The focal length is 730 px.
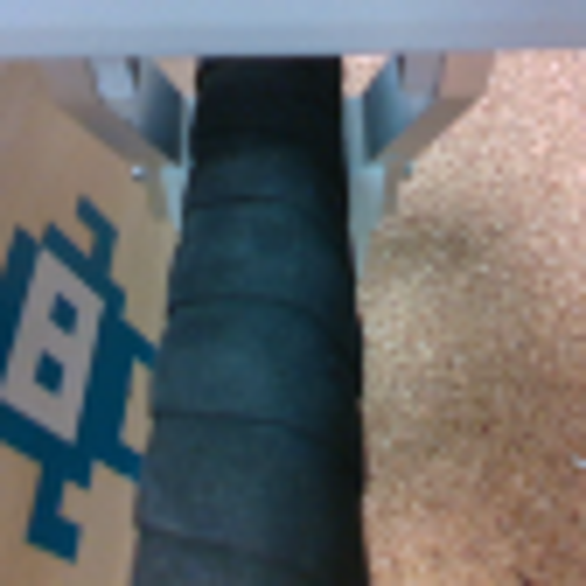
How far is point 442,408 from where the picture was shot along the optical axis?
23.6cm

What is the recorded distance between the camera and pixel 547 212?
25.8cm

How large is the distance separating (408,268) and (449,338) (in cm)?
3.4

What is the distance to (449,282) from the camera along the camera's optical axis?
0.26 meters

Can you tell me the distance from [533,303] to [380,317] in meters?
0.05

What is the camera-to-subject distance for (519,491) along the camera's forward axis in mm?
214

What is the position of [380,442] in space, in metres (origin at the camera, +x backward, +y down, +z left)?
(-0.238, 0.048, -0.026)

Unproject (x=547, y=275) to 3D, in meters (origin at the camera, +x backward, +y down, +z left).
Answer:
(-0.246, -0.006, -0.083)

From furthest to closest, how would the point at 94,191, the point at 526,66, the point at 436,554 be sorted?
the point at 526,66 > the point at 436,554 > the point at 94,191

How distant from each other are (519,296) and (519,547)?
8.1cm

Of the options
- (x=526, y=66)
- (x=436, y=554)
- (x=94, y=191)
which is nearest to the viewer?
(x=94, y=191)

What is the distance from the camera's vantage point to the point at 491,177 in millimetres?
274

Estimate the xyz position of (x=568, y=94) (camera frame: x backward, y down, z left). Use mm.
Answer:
(-281, -76, -102)

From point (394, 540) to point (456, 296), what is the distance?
0.09 meters

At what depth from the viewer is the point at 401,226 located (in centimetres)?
27.9

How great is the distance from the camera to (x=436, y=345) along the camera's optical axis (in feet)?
0.81

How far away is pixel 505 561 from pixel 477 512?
1.5 centimetres

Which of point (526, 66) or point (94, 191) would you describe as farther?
point (526, 66)

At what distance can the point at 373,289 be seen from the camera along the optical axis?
0.27m

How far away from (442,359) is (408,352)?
0.041 ft

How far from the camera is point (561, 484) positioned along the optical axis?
212 millimetres

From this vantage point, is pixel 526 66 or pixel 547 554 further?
pixel 526 66
